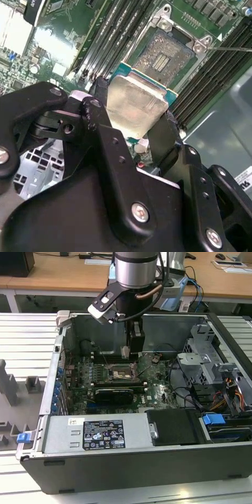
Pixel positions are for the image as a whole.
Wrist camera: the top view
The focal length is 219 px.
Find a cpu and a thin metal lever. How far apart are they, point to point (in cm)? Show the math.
Cpu: pixel (136, 104), depth ≈ 14.5 cm
Thin metal lever: pixel (237, 49), depth ≈ 23.4 cm
Difference across the image ≈ 13.4 cm
Depth difference = 23.4 − 14.5 = 8.9 cm
Straight-line distance = √(difference across the image² + depth difference²) = √(13.4² + 8.9²) = 16.1 cm
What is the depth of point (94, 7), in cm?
21.7
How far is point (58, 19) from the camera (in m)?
0.223
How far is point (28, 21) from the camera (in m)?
0.163
